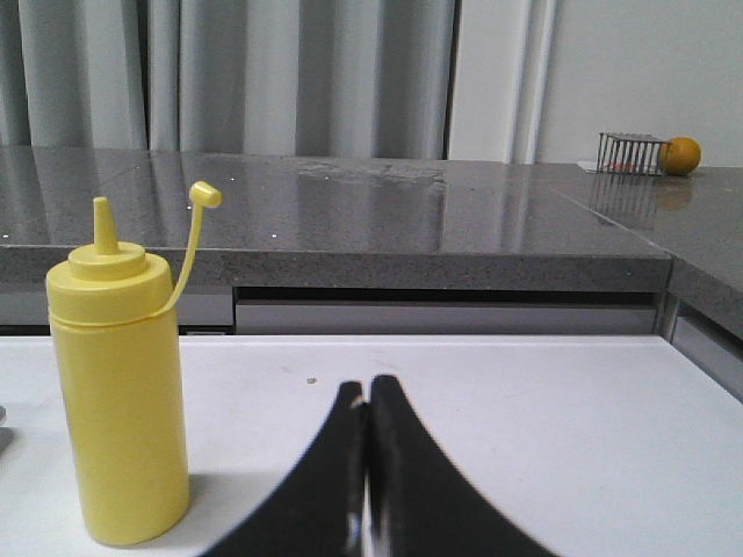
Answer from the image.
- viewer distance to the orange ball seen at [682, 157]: 41.0in
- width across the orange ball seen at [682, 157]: 2.8in
